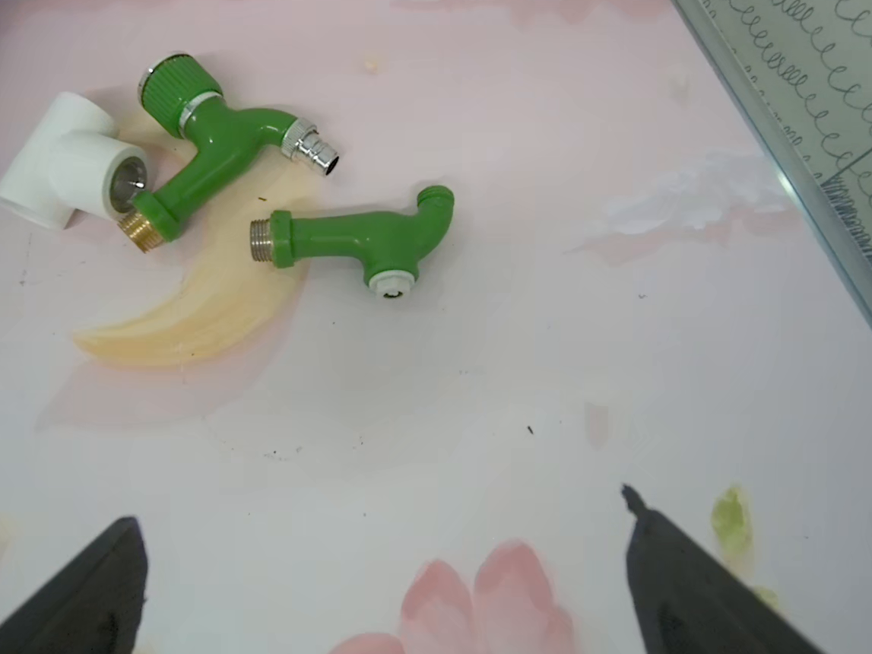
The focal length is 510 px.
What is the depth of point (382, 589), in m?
0.216
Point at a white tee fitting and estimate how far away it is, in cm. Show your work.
Pixel: (72, 156)
Edge pixels: (44, 226), (114, 120)
Apparent span = √((114 − 44)² + (226 − 120)²) = 127 px
Physical span ≈ 6.2 cm
Distance = focal length × physical span / apparent span = 510 × 6.2 / 127 = 24.9 cm
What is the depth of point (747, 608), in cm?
7.0
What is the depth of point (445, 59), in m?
0.331
